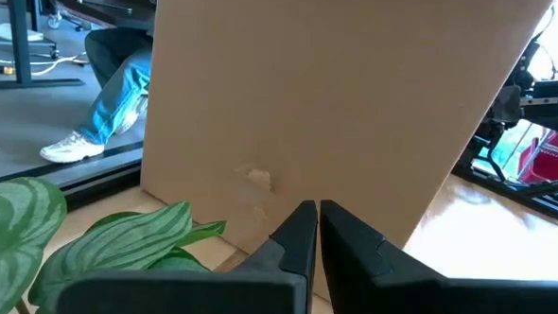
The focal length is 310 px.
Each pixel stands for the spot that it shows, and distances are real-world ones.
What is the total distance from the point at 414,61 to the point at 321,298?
0.693ft

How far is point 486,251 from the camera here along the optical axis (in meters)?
0.41

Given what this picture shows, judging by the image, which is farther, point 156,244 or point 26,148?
point 26,148

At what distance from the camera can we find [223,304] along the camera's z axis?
37 millimetres

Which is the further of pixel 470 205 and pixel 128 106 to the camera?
pixel 128 106

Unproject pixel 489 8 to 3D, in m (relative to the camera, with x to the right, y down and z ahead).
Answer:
(0.115, -0.081, 0.163)

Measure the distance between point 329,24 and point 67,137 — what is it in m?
1.34

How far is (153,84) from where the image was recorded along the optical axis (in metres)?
0.27

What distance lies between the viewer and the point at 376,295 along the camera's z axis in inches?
1.98

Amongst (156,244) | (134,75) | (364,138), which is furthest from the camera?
(134,75)

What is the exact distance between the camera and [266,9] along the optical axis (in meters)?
0.21

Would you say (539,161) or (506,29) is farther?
(539,161)

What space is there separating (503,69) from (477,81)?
0.046 feet

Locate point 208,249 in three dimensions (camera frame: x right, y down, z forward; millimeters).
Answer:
(-65, 86, 285)

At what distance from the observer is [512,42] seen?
16.3 cm

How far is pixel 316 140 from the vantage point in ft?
0.74

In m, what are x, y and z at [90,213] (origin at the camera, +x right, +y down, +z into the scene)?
(-0.173, 0.052, 0.282)

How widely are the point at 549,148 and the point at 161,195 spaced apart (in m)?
2.26

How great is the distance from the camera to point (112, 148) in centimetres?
138.1

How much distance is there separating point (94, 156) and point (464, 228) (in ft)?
4.46

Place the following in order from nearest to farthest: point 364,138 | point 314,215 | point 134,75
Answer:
point 314,215 → point 364,138 → point 134,75

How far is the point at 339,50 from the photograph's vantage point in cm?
20.0

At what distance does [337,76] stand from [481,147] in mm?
600
